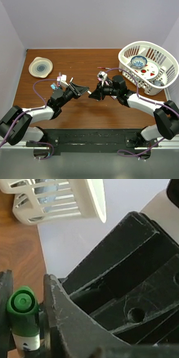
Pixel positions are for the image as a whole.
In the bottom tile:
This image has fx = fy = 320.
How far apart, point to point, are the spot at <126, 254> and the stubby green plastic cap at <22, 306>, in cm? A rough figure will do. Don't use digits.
nine centimetres
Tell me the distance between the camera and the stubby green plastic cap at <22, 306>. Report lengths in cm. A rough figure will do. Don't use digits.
thirteen centimetres
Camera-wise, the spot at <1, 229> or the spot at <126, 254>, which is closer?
the spot at <126, 254>
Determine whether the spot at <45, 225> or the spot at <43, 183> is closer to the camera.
the spot at <43, 183>
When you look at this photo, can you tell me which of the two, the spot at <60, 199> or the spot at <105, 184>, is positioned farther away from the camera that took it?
the spot at <105, 184>
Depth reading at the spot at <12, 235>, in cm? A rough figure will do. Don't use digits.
fifty-seven centimetres
